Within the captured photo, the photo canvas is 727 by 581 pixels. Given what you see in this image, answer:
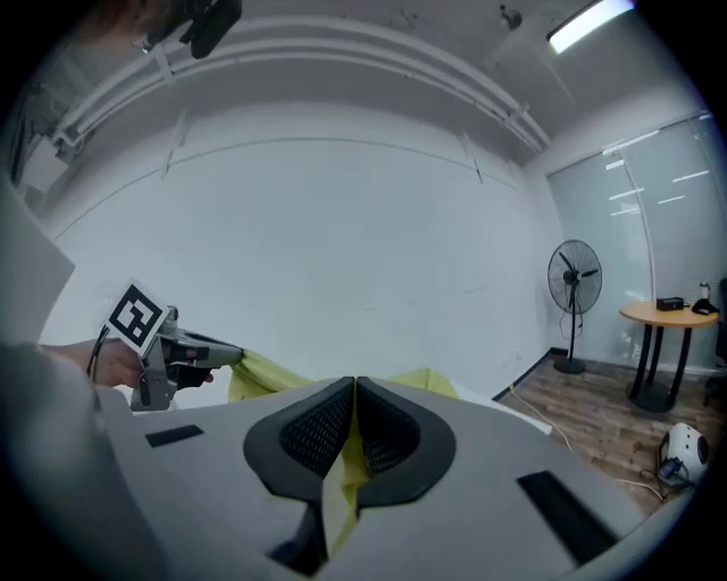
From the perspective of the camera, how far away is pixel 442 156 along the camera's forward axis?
1089 mm

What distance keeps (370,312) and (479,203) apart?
4.184 ft

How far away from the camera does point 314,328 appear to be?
31.63 inches

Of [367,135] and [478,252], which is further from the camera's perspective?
[478,252]

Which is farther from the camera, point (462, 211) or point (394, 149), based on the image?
point (462, 211)

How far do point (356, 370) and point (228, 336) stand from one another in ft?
2.151

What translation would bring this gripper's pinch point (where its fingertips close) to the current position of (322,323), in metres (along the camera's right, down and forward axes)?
(-0.191, 0.112, 0.708)

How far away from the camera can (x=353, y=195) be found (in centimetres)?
88.5

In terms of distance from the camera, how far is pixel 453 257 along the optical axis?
1.053 metres

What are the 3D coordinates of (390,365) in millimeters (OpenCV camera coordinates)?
(151, 417, 891)

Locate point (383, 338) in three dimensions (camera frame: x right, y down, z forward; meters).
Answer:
(0.110, 0.259, 0.891)

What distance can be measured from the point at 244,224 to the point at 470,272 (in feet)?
4.637

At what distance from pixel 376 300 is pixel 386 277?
13.6 cm

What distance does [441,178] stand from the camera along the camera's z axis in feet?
3.500

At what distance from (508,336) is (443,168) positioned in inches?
58.39

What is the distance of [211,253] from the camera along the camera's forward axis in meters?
0.677

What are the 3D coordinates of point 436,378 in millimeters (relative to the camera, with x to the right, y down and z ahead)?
(313, 374, 646)

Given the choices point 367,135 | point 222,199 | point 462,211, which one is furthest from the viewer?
point 462,211

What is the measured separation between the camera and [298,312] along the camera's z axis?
78.7cm

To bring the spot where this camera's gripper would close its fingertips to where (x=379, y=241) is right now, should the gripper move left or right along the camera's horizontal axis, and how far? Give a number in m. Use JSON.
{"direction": "right", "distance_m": 0.101}

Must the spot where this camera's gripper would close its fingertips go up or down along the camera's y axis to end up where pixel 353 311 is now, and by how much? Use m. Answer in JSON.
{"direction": "down", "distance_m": 0.055}

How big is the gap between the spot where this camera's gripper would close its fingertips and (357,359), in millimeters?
800

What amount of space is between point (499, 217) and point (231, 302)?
2054mm

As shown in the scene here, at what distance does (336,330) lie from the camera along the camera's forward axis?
0.832m

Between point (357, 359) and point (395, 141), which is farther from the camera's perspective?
point (395, 141)

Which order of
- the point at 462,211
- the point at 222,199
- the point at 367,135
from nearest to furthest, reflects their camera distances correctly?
the point at 222,199 → the point at 367,135 → the point at 462,211

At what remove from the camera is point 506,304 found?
1.194 meters
